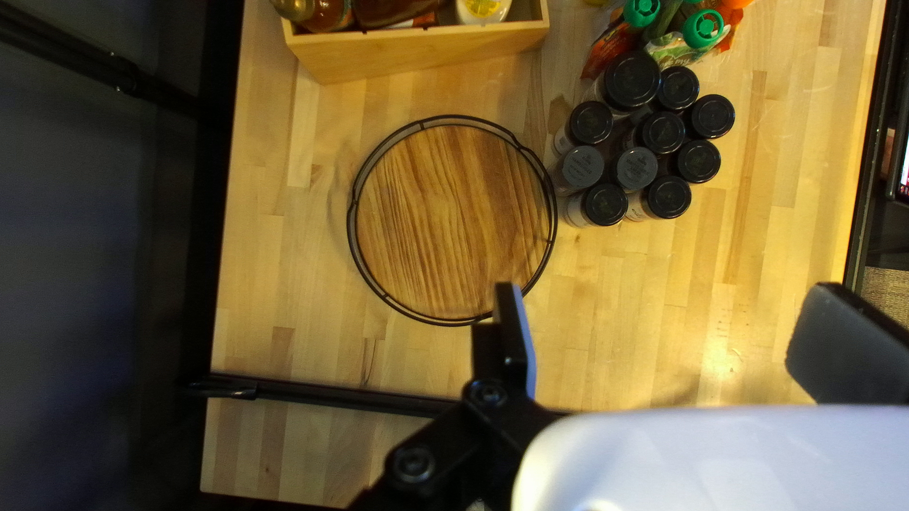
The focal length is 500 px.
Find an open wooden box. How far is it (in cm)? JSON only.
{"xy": [417, 57], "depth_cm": 56.5}
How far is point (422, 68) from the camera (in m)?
0.598
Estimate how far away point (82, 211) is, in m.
0.586
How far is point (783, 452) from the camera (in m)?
0.072
